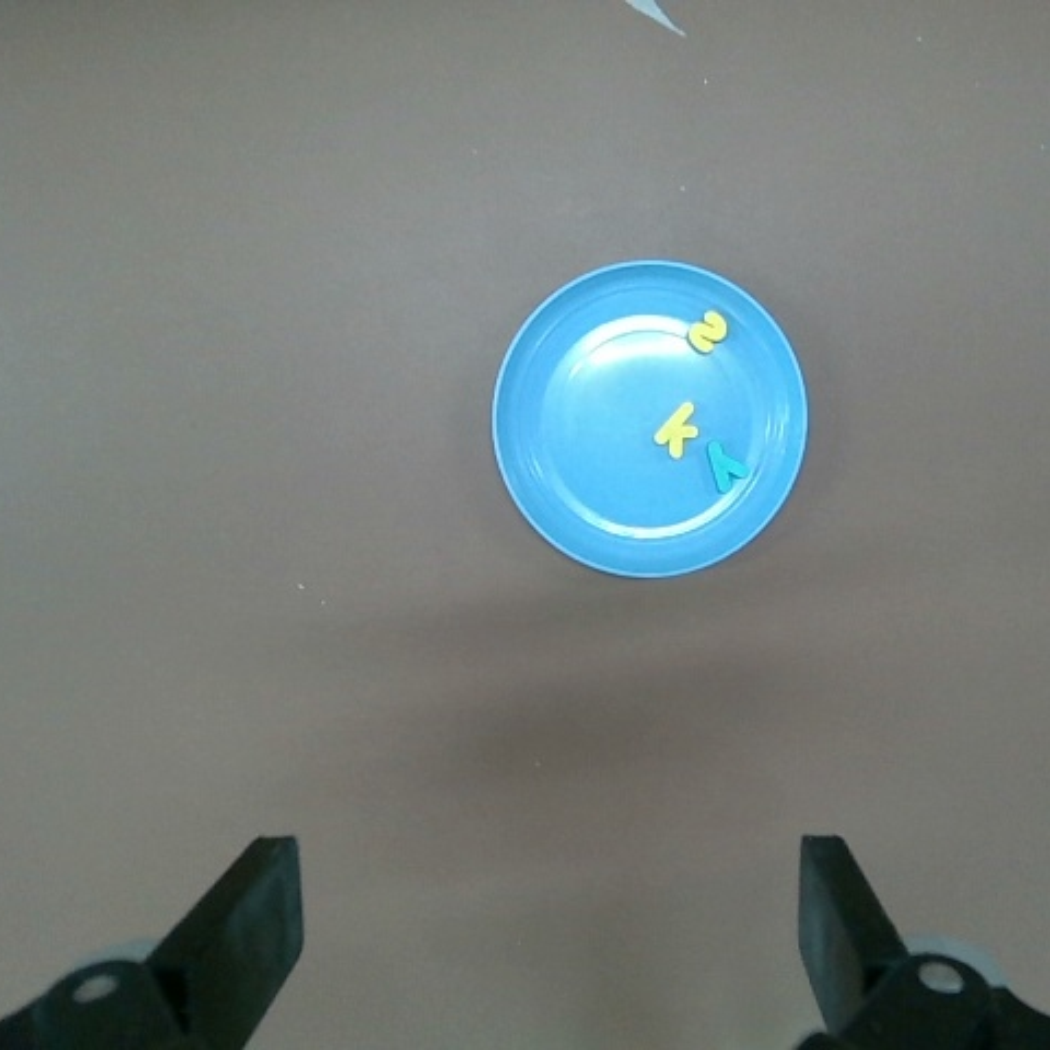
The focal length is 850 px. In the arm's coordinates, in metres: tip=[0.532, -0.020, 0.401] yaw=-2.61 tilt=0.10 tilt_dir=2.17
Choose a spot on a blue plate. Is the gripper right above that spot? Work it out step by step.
Blue plate: pixel (639, 355)
Where the gripper would land: (586, 519)
Error right in the image ≈ 0.037 m
Error up in the image ≈ 0.104 m
Image right, in the arm's axes = (cos(yaw), sin(yaw)) = (cos(-2.61), sin(-2.61)) = (-0.862, -0.507)
Image up, in the arm's axes = (-sin(yaw), cos(yaw)) = (0.507, -0.862)
Move = error right * image right + error up * image up = 0.037 * (-0.862, -0.507) + 0.104 * (0.507, -0.862) = (0.021, -0.108) m
Goal = tip + move = (0.532, -0.020) + (0.021, -0.108) = (0.553, -0.128) m
Length of the move = sqrt(0.021^2 + (-0.108)^2) = 0.110 m
Lined up (within 0.02 m)? 0.110 >= 0.02, so no
